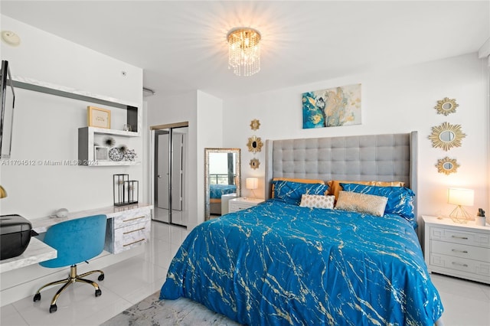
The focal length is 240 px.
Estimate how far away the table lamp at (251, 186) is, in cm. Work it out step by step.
Endpoints: (253, 177), (253, 198)
Actual size ≈ 37.7 cm
Size in the image = 198 − 177 = 21 px
Depth = focal length × actual size ÷ size in the image = 240 × 37.7 ÷ 21 = 430.9 cm
